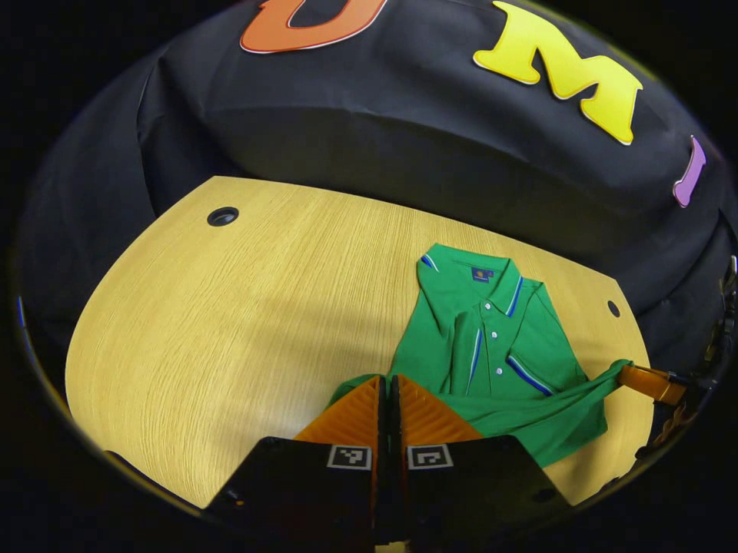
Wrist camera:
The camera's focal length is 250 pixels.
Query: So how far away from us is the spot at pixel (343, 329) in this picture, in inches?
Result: Maybe 9.6 inches.
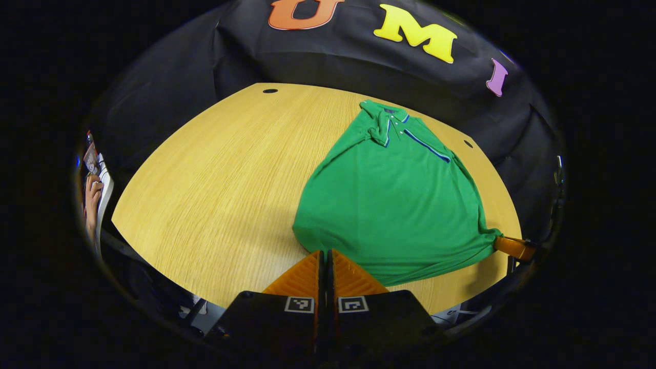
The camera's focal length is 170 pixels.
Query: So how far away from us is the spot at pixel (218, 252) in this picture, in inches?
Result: Maybe 5.6 inches.
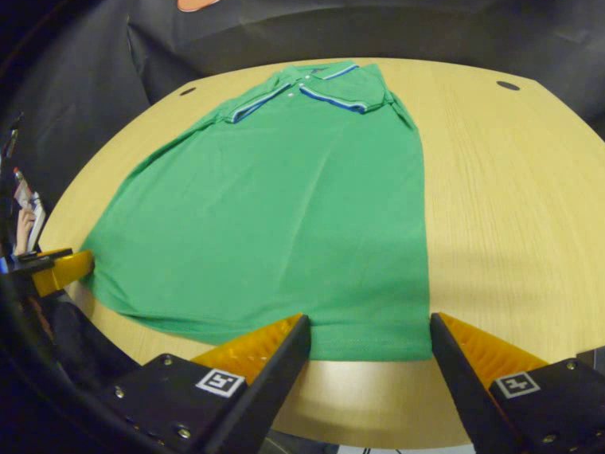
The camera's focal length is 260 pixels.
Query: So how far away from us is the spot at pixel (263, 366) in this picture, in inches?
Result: Maybe 3.9 inches.
